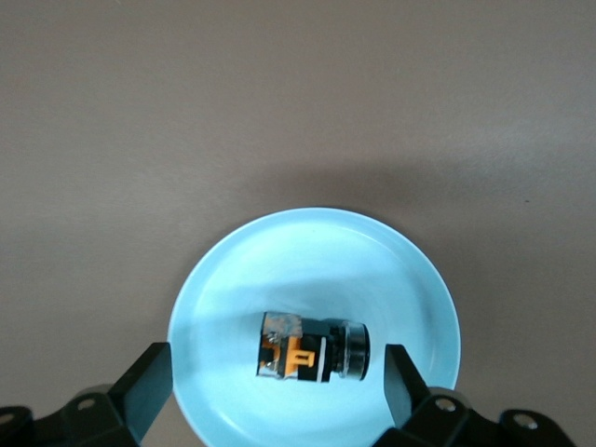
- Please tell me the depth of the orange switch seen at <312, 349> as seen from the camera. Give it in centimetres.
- Estimated at 21.8 centimetres.
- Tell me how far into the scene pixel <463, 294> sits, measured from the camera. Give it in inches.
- Roughly 9.9 inches.
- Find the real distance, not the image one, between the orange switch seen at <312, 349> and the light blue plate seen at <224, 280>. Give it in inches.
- My estimate is 2.8 inches.
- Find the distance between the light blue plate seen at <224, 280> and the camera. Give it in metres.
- Close to 0.235 metres.
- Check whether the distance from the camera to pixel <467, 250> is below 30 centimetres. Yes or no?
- yes
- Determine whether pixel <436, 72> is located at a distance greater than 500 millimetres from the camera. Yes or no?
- no
